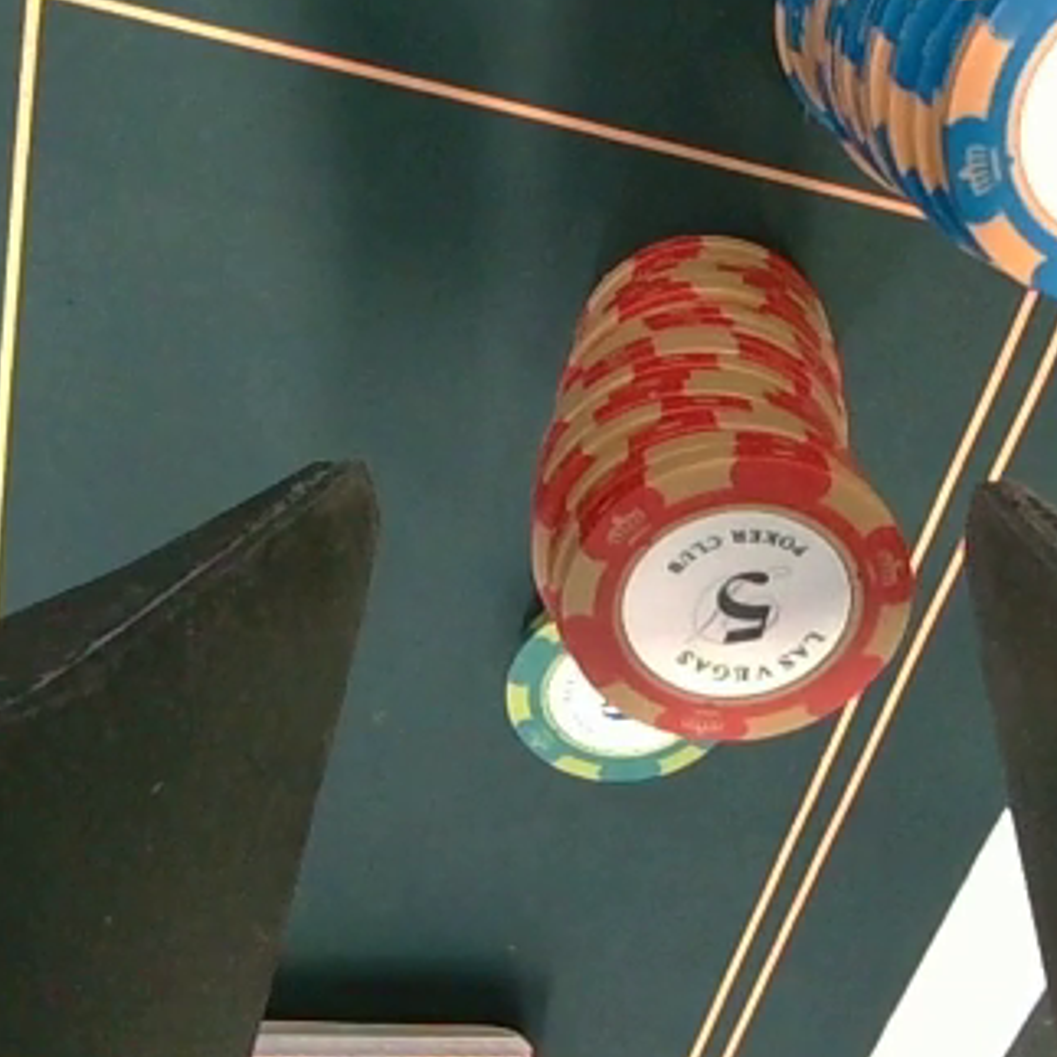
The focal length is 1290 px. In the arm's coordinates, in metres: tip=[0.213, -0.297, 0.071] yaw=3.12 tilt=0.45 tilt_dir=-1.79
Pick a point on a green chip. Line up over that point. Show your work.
Green chip: at (564, 718)
Going straight down, the gripper lands at: (663, 502)
Error right in the image ~ -0.015 m
Error up in the image ~ -0.069 m
Image right, in the arm's axes = (cos(yaw), sin(yaw)) = (cos(3.12), sin(3.12)) = (-1.000, 0.022)
Image up, in the arm's axes = (-sin(yaw), cos(yaw)) = (-0.022, -1.000)
Move = error right * image right + error up * image up = -0.015 * (-1.000, 0.022) + (-0.069) * (-0.022, -1.000) = (0.017, 0.069) m
Target = tip + move = (0.213, -0.297) + (0.017, 0.069) = (0.230, -0.228) m
Length of the move = sqrt(0.017**2 + 0.069**2) = 0.071 m
Lined up to begin with (within 0.02 m)? 0.071 >= 0.02, so no
